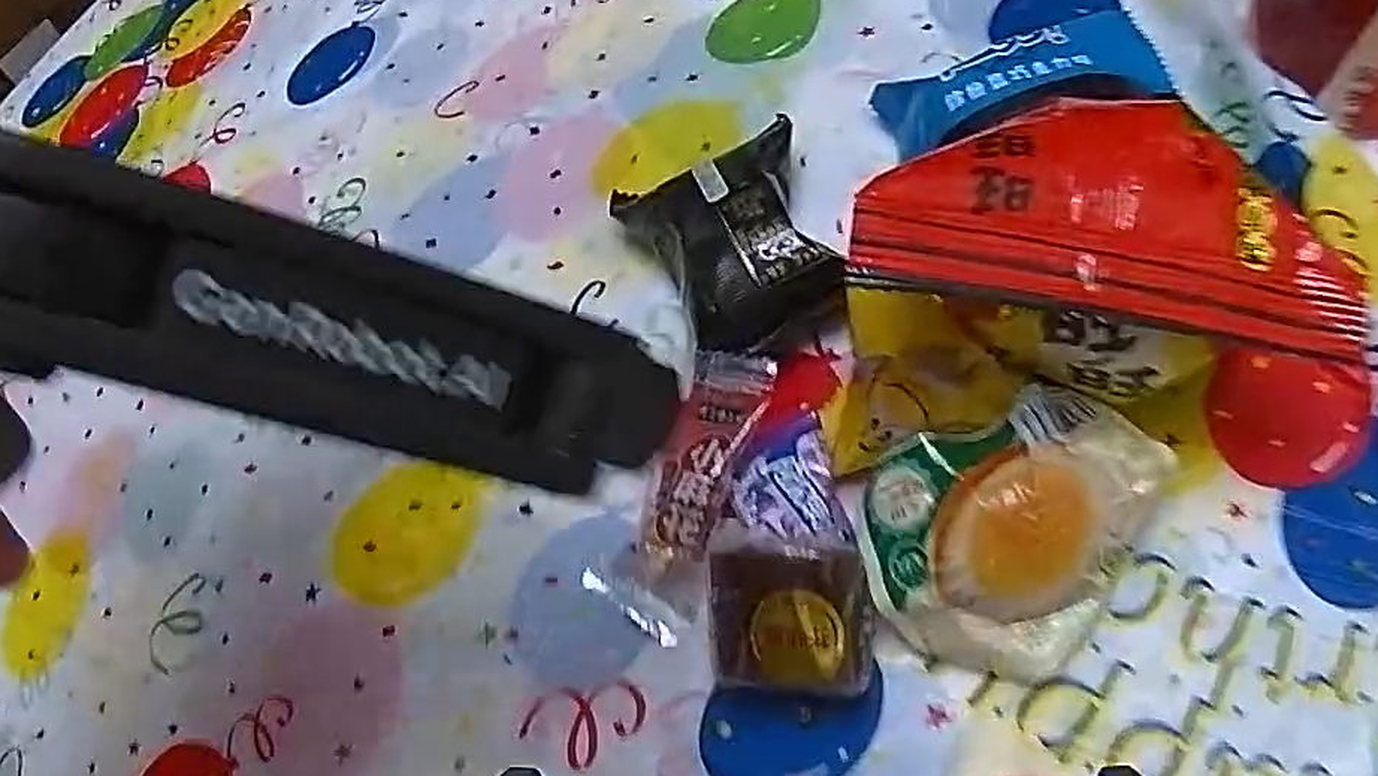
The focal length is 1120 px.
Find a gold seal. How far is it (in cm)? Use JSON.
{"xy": [795, 628], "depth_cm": 22.5}
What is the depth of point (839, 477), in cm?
26.4
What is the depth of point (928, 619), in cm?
23.5
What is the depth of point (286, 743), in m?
0.26
